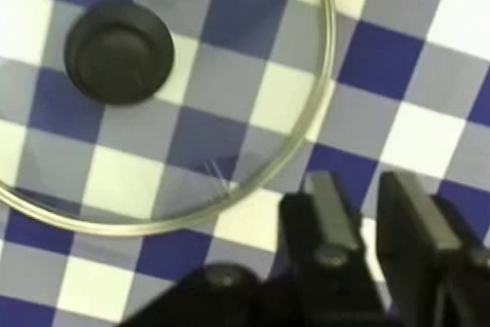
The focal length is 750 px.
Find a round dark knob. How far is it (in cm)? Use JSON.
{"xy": [118, 40], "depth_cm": 39.0}
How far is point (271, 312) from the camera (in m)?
0.117
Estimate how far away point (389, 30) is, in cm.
45.0
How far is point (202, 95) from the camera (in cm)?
45.7
